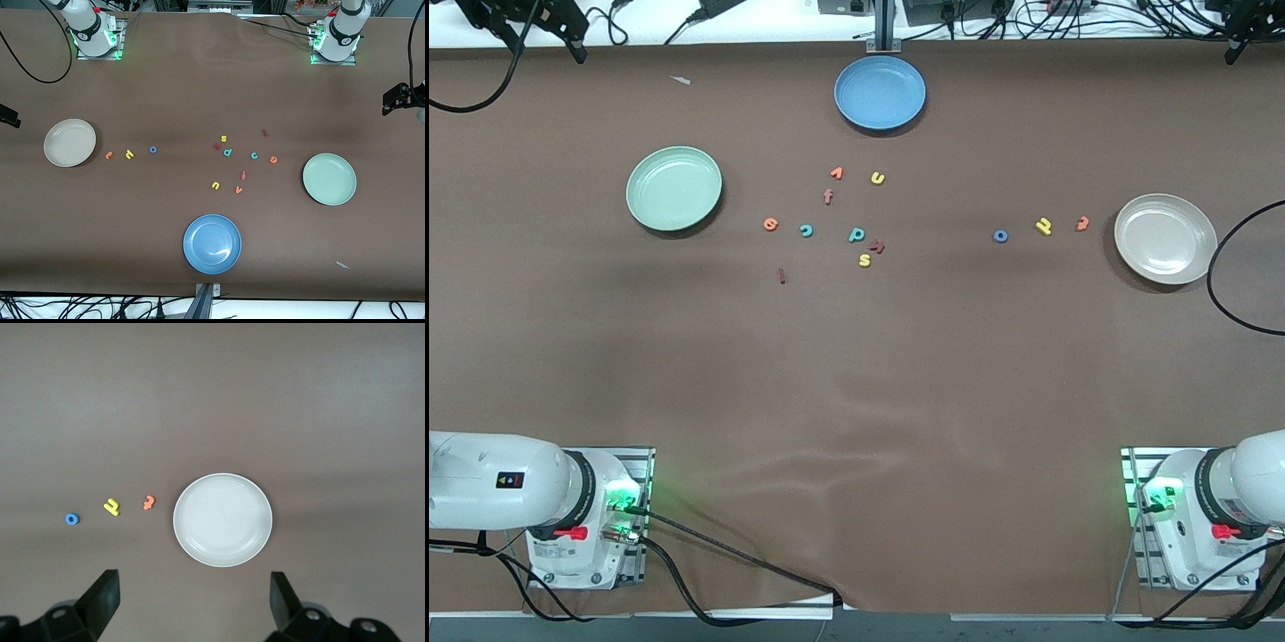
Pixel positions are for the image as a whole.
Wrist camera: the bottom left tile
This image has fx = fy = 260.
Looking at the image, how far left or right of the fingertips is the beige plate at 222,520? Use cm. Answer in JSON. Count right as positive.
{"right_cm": 3.1}
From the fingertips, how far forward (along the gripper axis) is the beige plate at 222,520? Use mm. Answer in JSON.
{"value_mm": 367}
